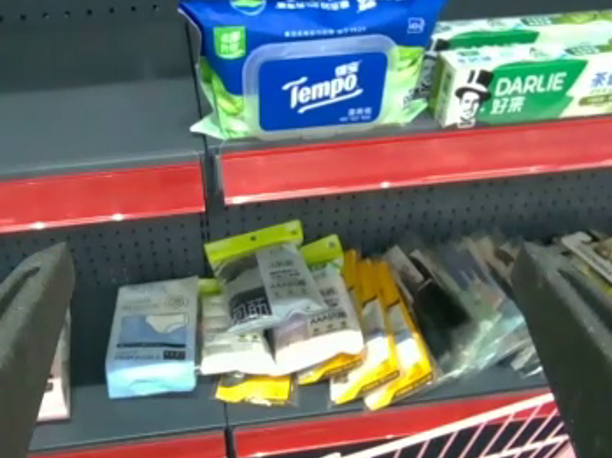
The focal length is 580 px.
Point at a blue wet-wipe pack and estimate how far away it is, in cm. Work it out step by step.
Position in the image: (311, 58)
Edges: (199, 73), (424, 51)
Apparent span = √((424 - 199)² + (73 - 51)²) = 226 px
Actual span ≈ 16.6 cm
Depth = focal length × actual span / apparent span = 580 × 16.6 / 226 = 42.6 cm
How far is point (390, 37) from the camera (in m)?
0.41
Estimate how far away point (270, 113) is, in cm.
43.4
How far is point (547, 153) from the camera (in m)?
0.48
